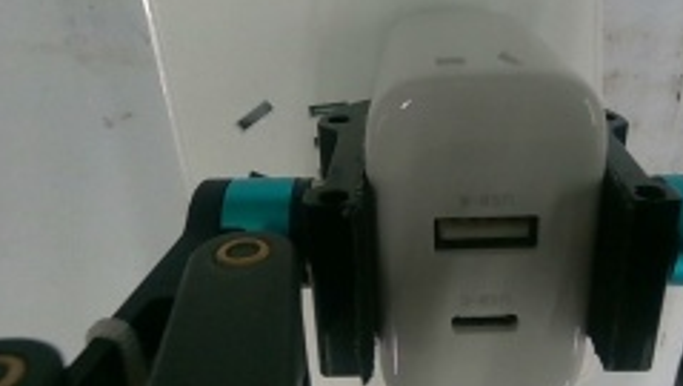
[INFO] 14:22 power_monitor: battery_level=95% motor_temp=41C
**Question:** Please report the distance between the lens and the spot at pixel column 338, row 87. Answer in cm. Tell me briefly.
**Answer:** Estimated at 12.2 centimetres.

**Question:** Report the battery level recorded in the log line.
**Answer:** 95%

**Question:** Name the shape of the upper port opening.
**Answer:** A rectangle

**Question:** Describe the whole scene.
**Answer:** A glossy white USB charger with two ports sits between the black jaws of a gripper that has teal and brass-coloured details. Behind it is a pale surface with a few small dark marks or slots.

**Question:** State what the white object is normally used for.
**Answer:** Charging electronic devices

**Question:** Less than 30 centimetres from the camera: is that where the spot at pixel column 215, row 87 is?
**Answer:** yes

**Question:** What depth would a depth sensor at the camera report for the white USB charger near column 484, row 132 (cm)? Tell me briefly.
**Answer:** Approximately 6.9 centimetres.

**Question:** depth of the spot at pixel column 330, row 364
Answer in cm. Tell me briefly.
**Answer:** Approximately 7.9 centimetres.

